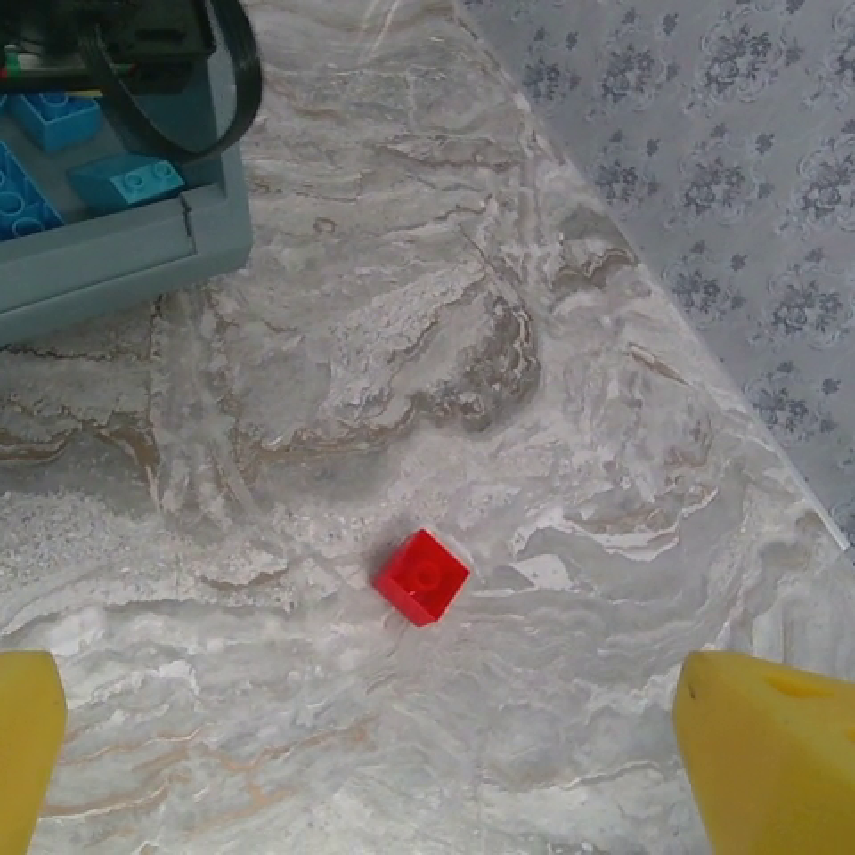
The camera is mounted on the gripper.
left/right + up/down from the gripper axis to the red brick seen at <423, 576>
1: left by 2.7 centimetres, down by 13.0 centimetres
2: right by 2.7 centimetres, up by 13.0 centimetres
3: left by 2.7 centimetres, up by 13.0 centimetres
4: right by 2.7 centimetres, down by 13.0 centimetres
4
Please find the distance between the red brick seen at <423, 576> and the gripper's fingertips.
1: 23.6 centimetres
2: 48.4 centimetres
1
